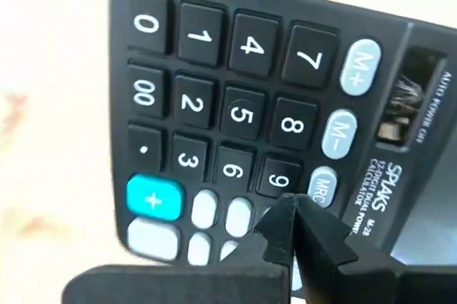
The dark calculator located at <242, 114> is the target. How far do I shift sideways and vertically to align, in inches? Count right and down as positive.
(-0.8, -1.4)
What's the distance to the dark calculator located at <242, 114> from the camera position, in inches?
4.0
